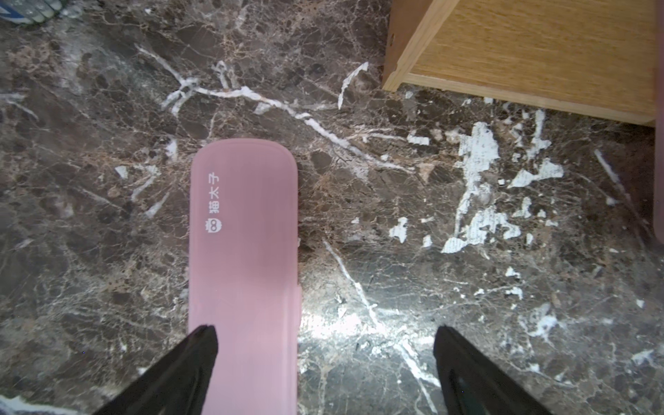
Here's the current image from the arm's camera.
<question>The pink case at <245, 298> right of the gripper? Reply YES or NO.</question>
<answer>NO</answer>
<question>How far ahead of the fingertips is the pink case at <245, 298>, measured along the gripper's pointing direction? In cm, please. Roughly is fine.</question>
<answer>5 cm</answer>
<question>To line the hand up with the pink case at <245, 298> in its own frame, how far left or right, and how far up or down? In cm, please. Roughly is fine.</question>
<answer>left: 5 cm / down: 4 cm</answer>
